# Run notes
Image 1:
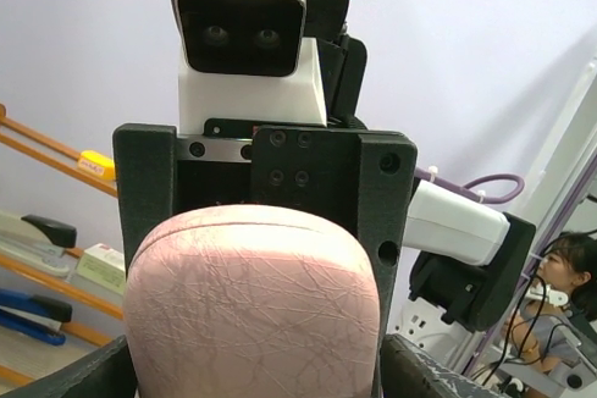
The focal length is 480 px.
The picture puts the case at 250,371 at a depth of 111 mm.
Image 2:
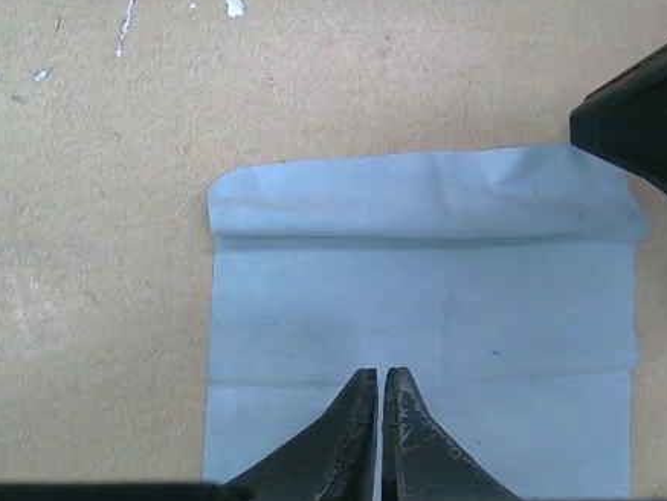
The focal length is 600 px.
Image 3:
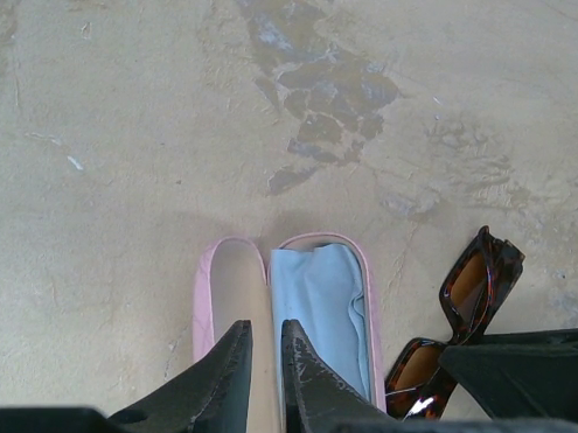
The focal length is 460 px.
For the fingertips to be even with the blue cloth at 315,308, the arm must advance 65 mm.
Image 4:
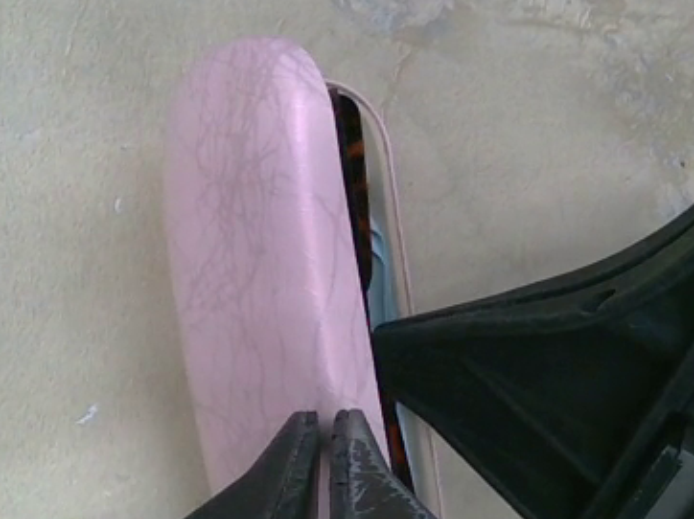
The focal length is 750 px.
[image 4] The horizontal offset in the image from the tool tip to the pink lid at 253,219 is 15 mm left.
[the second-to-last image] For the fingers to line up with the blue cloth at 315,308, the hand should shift 22 mm right.
